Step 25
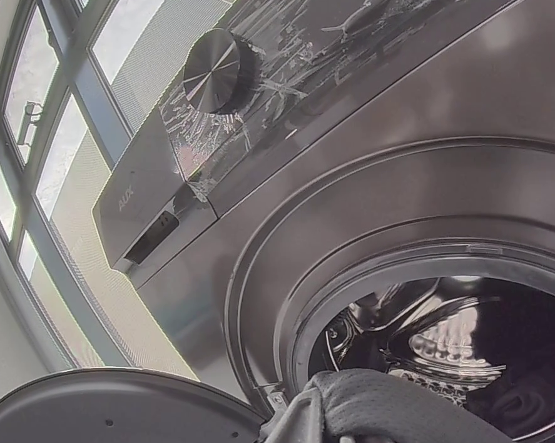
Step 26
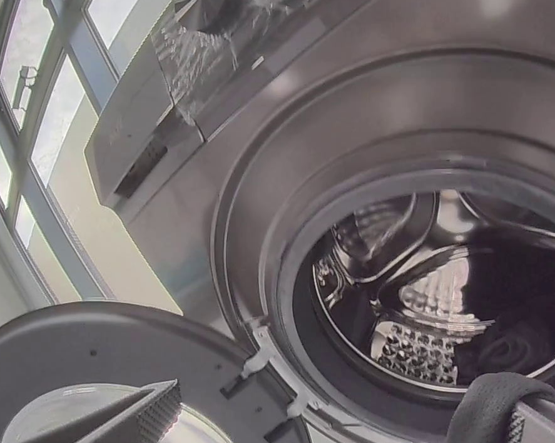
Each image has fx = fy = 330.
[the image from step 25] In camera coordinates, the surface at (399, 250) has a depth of 205 millimetres.
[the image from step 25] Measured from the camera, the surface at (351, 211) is 216 millimetres away.
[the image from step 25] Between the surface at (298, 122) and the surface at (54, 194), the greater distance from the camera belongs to the surface at (54, 194).
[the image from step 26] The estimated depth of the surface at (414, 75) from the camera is 169 millimetres.
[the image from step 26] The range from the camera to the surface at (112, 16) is 1359 millimetres.
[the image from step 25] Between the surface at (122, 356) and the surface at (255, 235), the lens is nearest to the surface at (255, 235).
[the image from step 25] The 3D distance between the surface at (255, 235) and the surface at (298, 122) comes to 99 millimetres.
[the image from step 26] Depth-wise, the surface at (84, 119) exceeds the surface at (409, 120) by 1497 millimetres.
